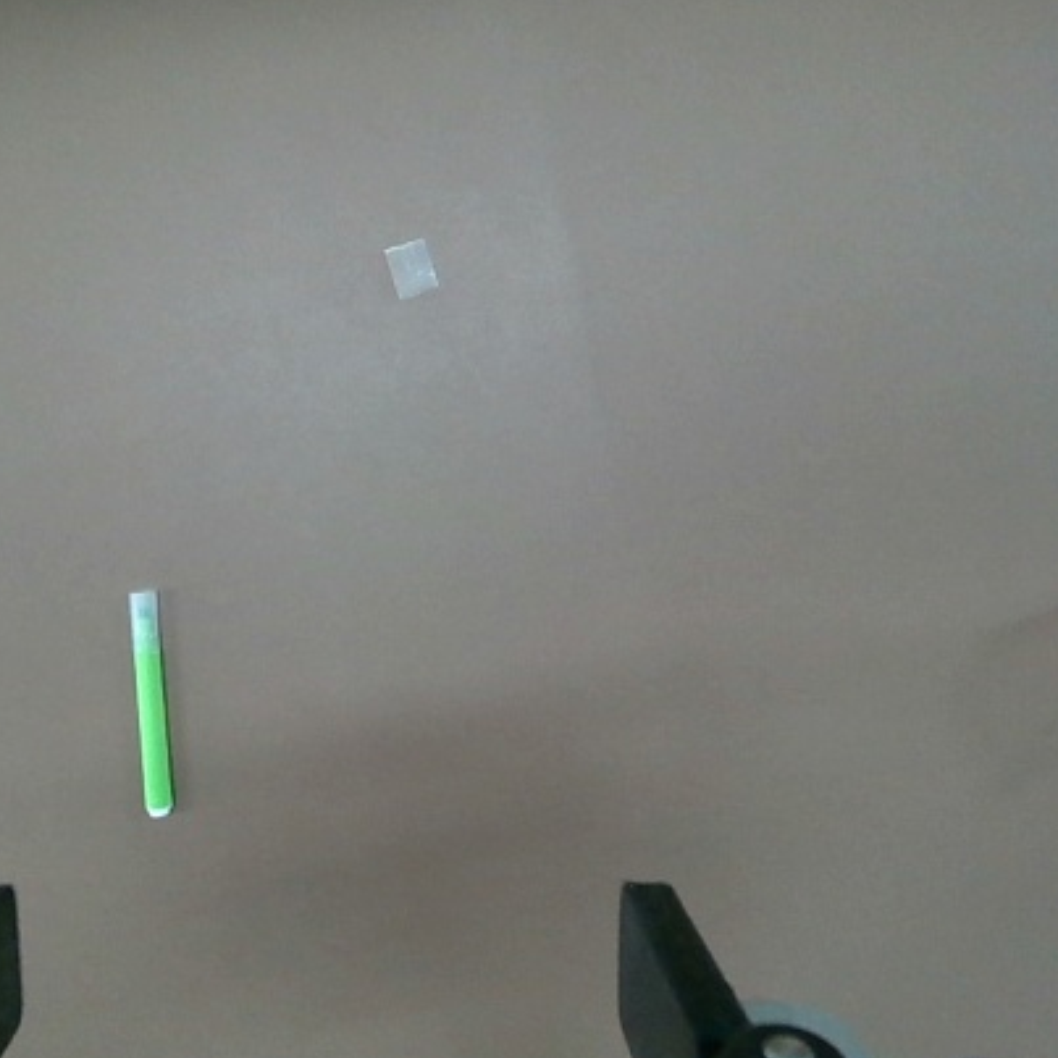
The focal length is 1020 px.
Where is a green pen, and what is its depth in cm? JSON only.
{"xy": [148, 628], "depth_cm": 59.1}
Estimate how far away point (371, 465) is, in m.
0.589
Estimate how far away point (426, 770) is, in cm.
59.5
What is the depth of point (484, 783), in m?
0.595
